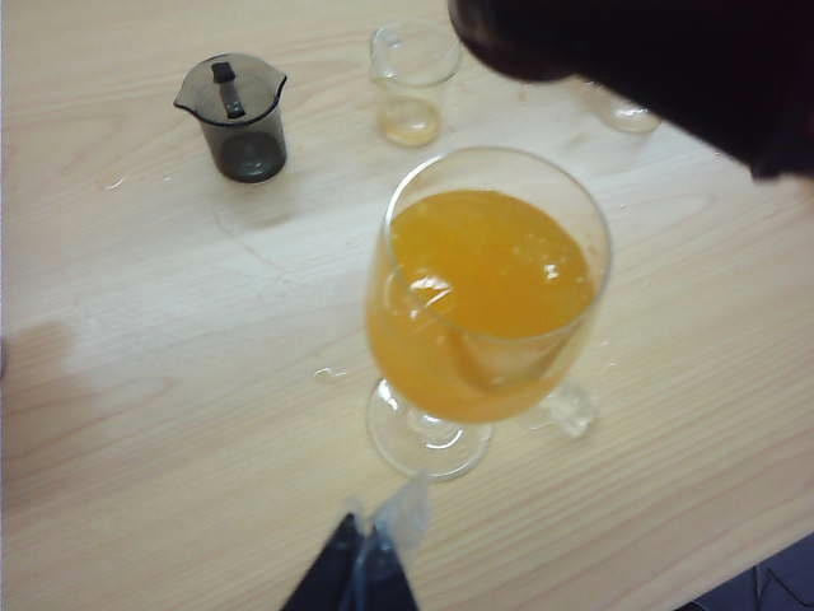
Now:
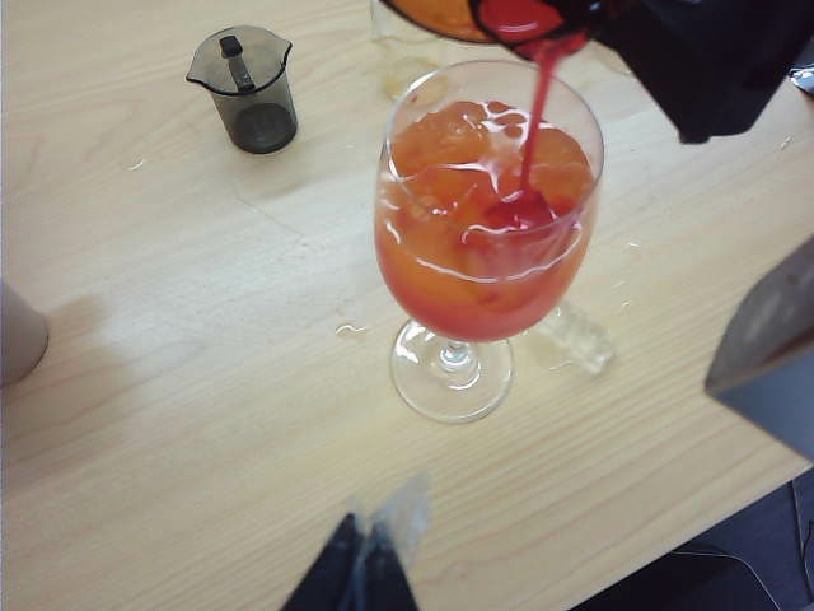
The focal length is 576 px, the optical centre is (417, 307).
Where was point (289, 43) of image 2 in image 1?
[284, 77]
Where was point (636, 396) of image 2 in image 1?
[616, 462]
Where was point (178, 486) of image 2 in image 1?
[134, 535]
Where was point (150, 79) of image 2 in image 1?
[137, 95]
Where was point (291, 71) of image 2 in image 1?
[285, 100]
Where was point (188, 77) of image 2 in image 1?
[176, 102]
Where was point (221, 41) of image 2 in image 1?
[214, 67]
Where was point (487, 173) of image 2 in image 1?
moved
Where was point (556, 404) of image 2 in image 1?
[535, 466]
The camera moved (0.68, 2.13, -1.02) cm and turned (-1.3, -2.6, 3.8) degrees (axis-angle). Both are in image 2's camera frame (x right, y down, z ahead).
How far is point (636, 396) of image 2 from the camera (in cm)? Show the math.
Same point in image 1: (616, 462)
Lens distortion: small
With the camera's turn undone = (616, 462) rotated by (1.3, 2.6, -3.8) degrees = (654, 436)
Disparity in y = 436 - 396 = 40 px
Pixels from centre = 436 - 307 = 129 px
Depth = (focal length * move down - pixels from centre * move ahead) / disparity = (576 * 2.13 - 129 * (-1.02)) / 40 = (1226.88 - (-131.58)) / 40 = 1358.46 / 40 = 34.0 cm
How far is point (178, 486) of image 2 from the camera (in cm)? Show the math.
Same point in image 1: (134, 535)
Lens distortion: small
With the camera's turn undone = (134, 535) rotated by (1.3, 2.6, -3.8) degrees = (183, 532)
Disparity in y = 532 - 486 = 46 px
Pixels from centre = 532 - 307 = 225 px
Depth = (focal length * move down - pixels from centre * move ahead) / disparity = (576 * 2.13 - 225 * (-1.02)) / 46 = (1226.88 - (-229.5)) / 46 = 1456.38 / 46 = 31.7 cm
